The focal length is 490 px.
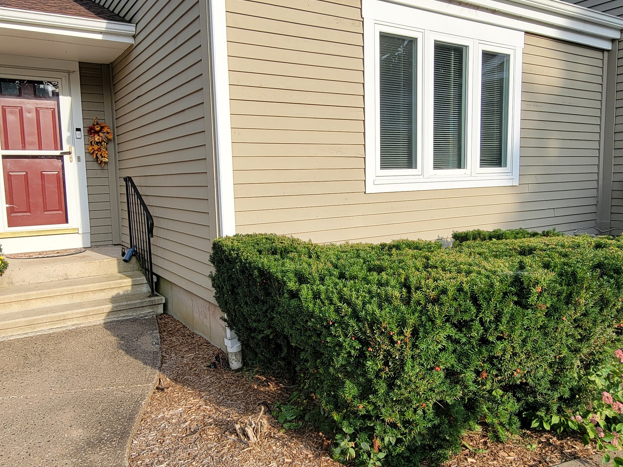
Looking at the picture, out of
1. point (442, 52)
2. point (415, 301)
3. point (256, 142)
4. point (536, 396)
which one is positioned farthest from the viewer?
point (442, 52)

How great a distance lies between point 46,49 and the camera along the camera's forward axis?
5.22 metres

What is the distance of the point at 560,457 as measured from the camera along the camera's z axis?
107 inches

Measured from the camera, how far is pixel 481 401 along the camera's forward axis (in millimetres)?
2528

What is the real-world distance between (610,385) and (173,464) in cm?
251

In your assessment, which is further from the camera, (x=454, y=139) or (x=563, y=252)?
(x=454, y=139)

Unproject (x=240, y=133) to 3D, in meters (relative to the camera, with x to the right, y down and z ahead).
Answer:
(-0.57, -0.79, 3.84)

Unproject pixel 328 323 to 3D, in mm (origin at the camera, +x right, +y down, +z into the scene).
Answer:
(75, 420, 2273)

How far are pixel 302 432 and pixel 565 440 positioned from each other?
1515 mm

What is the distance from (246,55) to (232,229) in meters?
1.39

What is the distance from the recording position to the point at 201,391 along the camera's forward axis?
3.47 meters

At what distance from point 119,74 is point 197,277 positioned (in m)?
3.05

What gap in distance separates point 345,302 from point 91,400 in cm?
206

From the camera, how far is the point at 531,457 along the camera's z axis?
106 inches

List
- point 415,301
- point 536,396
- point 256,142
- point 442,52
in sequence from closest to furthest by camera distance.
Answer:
point 415,301, point 536,396, point 256,142, point 442,52

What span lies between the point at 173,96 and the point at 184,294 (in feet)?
6.22

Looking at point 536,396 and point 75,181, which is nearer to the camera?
point 536,396

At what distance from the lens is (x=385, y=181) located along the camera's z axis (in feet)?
15.7

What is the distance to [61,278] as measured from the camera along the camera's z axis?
494 centimetres

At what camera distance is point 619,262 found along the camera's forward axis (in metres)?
2.90

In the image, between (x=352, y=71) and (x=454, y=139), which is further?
(x=454, y=139)

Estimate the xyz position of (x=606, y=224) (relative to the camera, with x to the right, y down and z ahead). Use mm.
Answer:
(4107, -127, 7030)

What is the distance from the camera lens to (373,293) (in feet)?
7.53
